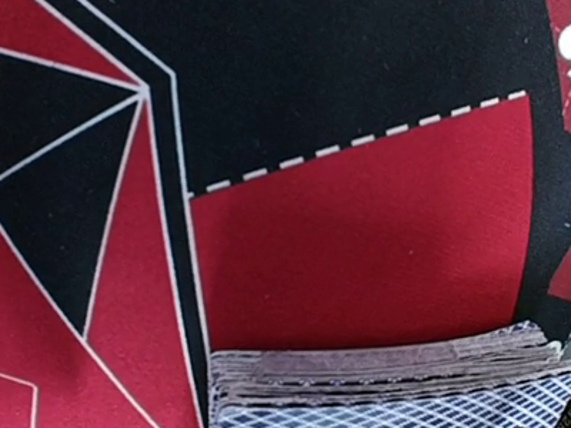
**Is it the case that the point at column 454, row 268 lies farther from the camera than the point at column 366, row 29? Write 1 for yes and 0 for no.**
1

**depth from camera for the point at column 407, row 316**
113 millimeters.

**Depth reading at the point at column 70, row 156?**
89 millimeters.

